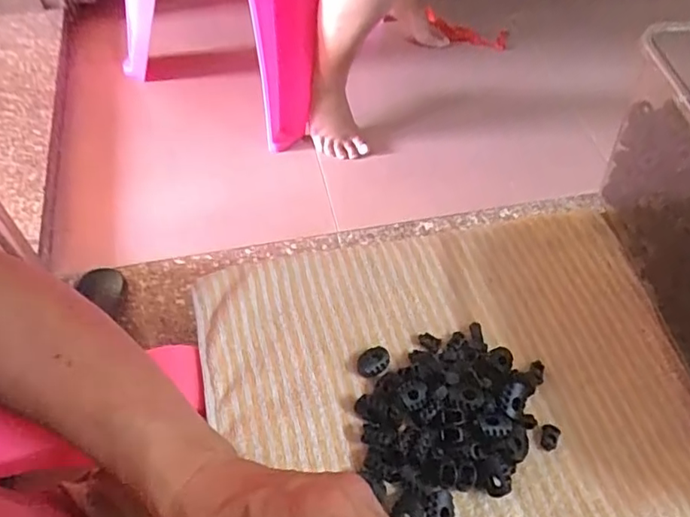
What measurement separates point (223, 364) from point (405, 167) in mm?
1005

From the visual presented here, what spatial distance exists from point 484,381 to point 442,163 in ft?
3.411

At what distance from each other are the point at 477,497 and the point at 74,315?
256 millimetres

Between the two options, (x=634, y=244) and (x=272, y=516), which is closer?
(x=272, y=516)

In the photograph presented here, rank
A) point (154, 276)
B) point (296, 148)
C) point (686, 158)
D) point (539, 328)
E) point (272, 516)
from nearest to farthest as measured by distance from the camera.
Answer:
point (272, 516) < point (686, 158) < point (539, 328) < point (154, 276) < point (296, 148)

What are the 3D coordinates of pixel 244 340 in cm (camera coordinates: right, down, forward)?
(-6.7, 5.6, 38.3)

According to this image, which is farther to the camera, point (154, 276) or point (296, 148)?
point (296, 148)

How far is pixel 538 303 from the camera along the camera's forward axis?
41.5 centimetres

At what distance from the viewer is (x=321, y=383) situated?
1.213 ft

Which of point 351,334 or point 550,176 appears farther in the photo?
point 550,176

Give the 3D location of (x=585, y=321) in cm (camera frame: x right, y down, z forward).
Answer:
(17.1, 4.5, 40.8)

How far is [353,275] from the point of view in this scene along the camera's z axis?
1.384ft

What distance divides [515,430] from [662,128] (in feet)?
0.717

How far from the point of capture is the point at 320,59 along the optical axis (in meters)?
1.077

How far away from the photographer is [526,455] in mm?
345

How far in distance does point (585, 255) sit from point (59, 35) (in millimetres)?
1096

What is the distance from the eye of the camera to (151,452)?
0.911 ft

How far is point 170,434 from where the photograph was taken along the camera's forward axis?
293 millimetres

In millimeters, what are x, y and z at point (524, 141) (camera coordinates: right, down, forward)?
(421, -275, 1343)

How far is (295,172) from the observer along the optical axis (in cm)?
127.5

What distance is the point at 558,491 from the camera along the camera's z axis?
0.338m

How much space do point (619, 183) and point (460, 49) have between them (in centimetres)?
117.2

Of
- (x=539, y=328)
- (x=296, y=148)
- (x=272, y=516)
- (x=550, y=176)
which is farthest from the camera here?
(x=550, y=176)
